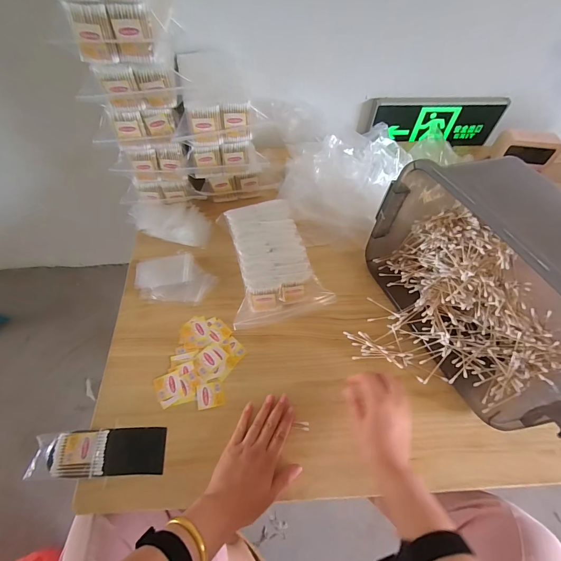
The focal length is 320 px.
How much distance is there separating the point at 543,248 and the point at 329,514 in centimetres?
85.2

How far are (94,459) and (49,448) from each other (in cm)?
7.2

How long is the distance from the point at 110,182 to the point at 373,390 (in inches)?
52.08

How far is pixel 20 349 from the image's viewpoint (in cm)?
103.1

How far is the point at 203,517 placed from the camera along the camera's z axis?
380 mm

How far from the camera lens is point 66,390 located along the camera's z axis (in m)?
1.033

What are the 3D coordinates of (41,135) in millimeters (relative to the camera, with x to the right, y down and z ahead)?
(-840, -509, 1123)

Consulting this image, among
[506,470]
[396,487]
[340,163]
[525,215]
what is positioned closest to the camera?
[396,487]

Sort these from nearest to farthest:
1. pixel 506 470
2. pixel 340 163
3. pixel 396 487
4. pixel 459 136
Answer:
pixel 396 487 → pixel 506 470 → pixel 340 163 → pixel 459 136

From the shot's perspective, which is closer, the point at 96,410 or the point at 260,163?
the point at 96,410

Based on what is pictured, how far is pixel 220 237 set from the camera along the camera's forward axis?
661 mm

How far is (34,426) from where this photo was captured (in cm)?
96.9

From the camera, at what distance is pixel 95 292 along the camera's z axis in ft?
3.836

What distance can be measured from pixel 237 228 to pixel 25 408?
3.010 ft

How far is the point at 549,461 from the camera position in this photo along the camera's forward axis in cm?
47.0

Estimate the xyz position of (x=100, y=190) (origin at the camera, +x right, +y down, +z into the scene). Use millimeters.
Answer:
(-738, -366, 1309)

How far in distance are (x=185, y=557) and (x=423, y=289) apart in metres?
0.515

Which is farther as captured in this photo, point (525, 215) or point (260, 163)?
point (260, 163)

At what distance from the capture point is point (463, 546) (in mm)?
317

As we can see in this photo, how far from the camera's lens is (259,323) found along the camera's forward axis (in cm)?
57.3

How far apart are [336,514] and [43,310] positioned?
113.3 centimetres

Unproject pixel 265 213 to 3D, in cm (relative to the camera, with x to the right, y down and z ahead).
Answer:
(-2.9, -13.1, 62.5)
